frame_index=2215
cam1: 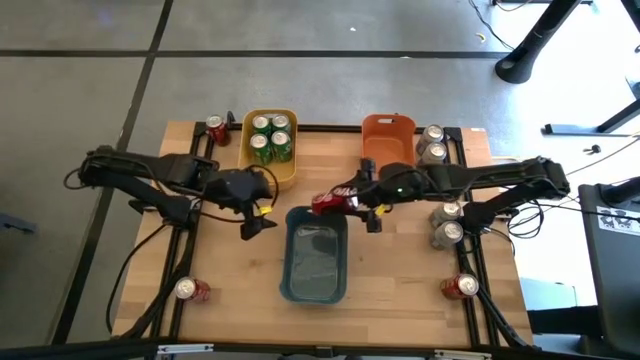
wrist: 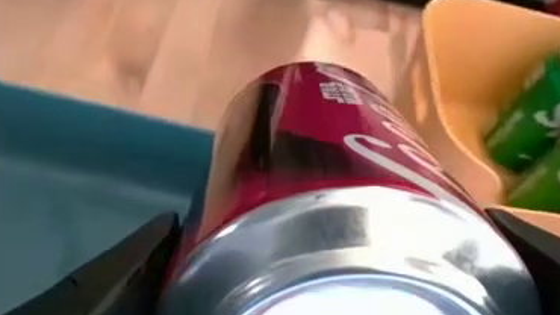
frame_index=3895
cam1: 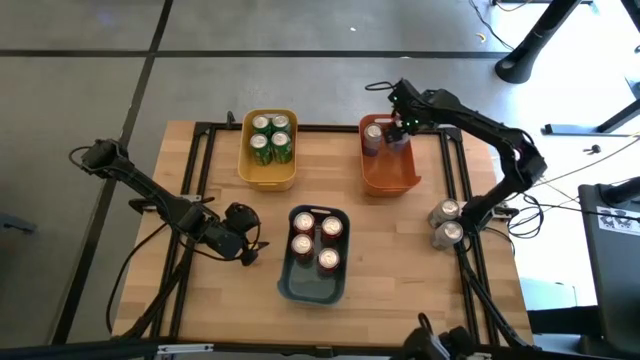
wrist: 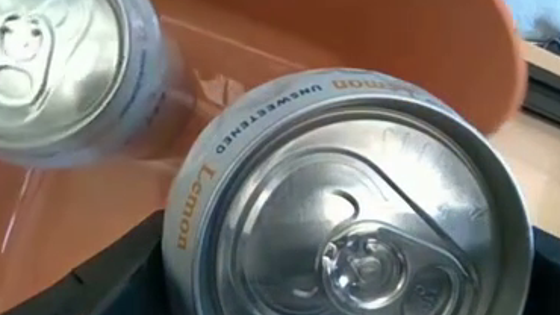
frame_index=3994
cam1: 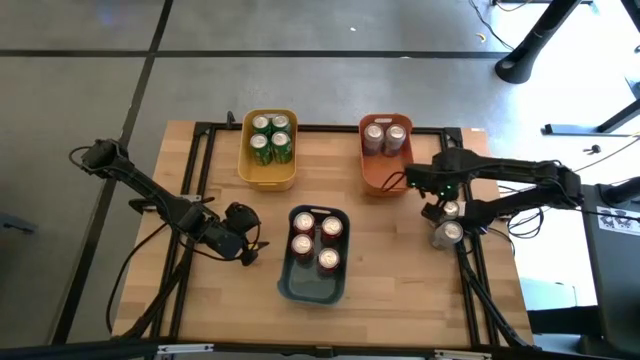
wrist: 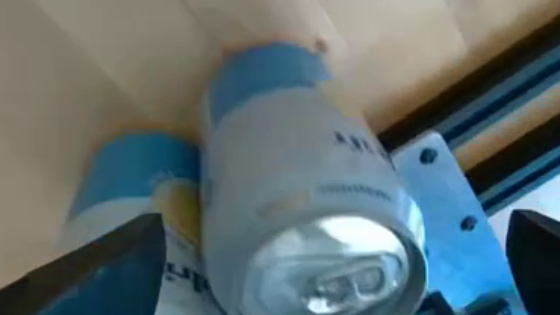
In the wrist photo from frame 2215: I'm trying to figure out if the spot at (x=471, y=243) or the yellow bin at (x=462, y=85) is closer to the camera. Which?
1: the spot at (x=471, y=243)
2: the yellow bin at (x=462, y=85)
1
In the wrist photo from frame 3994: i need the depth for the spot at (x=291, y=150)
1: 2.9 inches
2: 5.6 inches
2
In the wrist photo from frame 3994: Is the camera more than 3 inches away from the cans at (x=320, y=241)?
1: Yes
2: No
1
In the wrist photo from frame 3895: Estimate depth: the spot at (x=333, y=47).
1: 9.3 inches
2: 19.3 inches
1
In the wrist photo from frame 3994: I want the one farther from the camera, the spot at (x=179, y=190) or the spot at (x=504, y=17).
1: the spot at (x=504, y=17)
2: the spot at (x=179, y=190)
1
